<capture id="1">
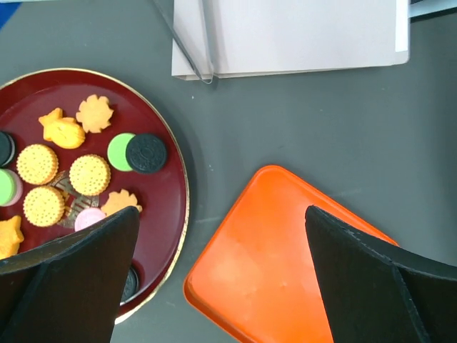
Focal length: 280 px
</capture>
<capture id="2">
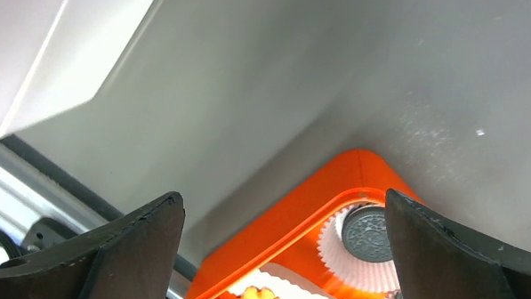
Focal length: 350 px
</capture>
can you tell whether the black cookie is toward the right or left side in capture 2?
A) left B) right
B)
